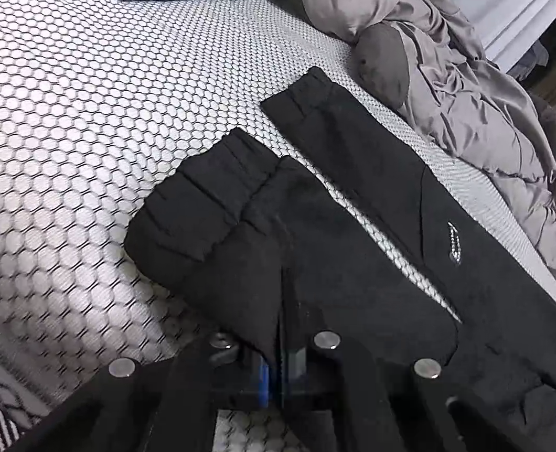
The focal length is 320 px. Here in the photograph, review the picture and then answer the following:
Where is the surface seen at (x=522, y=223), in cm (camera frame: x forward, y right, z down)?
(66.1, 61.5, 0.6)

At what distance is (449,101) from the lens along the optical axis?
59.3 cm

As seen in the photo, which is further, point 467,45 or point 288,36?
point 467,45

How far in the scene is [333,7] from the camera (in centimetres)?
51.3

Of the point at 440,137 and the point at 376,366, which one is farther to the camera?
the point at 440,137

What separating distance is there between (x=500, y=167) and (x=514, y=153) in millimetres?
63

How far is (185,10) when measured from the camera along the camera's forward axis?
0.341 metres

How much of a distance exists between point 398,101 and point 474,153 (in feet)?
0.809

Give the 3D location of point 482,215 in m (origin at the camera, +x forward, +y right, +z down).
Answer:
(0.528, 0.381, -0.013)

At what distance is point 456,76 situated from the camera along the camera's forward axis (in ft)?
2.074

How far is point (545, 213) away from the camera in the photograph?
0.656 metres

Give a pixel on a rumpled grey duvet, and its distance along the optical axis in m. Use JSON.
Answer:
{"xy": [467, 83], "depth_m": 0.660}

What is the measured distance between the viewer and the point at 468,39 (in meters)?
0.670

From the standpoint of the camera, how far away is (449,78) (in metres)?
0.623

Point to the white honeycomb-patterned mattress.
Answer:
(21, 83)

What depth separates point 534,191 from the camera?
66.8 centimetres

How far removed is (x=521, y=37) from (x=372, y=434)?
2.106 meters

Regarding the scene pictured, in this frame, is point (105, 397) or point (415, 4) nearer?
point (105, 397)

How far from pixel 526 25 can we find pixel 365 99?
1661mm
